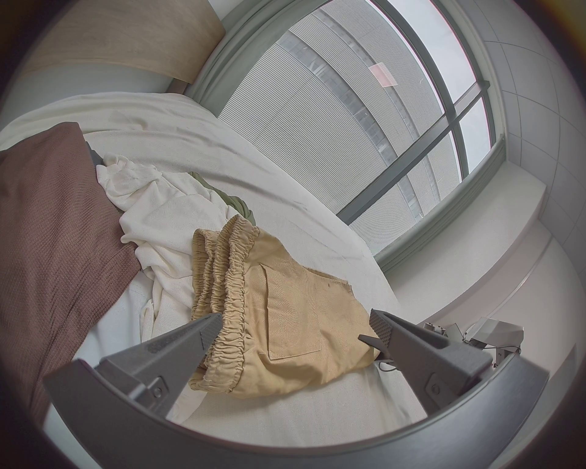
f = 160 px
The estimated depth of pixel (362, 342) from the camera is 0.271 m.
Measured in 3D, the distance from pixel (405, 269) to pixel (269, 162) is 1.990 m.
Between pixel (429, 294) and pixel (415, 264), the one closer to the camera is pixel (429, 294).
